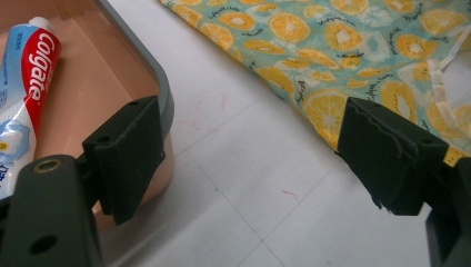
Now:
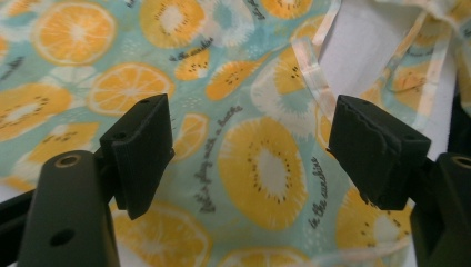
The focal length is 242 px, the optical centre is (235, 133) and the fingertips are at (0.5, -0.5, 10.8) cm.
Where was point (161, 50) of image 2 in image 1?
[333, 49]
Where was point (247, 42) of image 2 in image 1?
[383, 62]
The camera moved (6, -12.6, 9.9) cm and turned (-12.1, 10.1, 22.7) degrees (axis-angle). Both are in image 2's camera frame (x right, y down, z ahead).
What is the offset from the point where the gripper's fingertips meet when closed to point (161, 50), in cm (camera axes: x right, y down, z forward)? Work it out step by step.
In image 1: (333, 49)
Lens distortion: small
With the camera's turn undone = (333, 49) rotated by (12.1, -10.1, -22.7) degrees = (243, -34)
Parallax in y = -34 - 50 = -84 px
Pixels from centre = -34 - 133 = -167 px
Depth = (focal length * move down - pixels from centre * move ahead) / parallax = (242 * (-12.6) - (-167) * 9.9) / (-84) = (-3049.2 - (-1653.3)) / (-84) = -1395.9 / (-84) = 16.6 cm
Right of the camera = (x - centre x) * depth / focal length = (161 - 235) * 16.6 / 242 = -5.1 cm
Down from the camera = (y - centre y) * depth / focal length = (50 - 133) * 16.6 / 242 = -5.7 cm
From the fingertips = (right, down, depth) - fingertips = (-5.1, -5.7, 16.6) - (0.5, -0.5, 10.8) = (-5.6, -5.2, 5.8) cm
Between the fingers? no
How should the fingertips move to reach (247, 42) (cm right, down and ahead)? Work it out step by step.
In image 1: (383, 62)
Lens distortion: small
With the camera's turn undone = (383, 62) rotated by (12.1, -10.1, -22.7) degrees = (294, -36)
Parallax in y = -36 - 42 = -78 px
Pixels from centre = -36 - 133 = -169 px
Depth = (focal length * move down - pixels from centre * move ahead) / parallax = (242 * (-12.6) - (-169) * 9.9) / (-78) = (-3049.2 - (-1673.1)) / (-78) = -1376.1 / (-78) = 17.6 cm
Right of the camera = (x - centre x) * depth / focal length = (247 - 235) * 17.6 / 242 = 0.9 cm
Down from the camera = (y - centre y) * depth / focal length = (42 - 133) * 17.6 / 242 = -6.6 cm
From the fingertips = (right, down, depth) - fingertips = (0.9, -6.6, 17.6) - (0.5, -0.5, 10.8) = (0.4, -6.1, 6.8) cm
Between the fingers? no
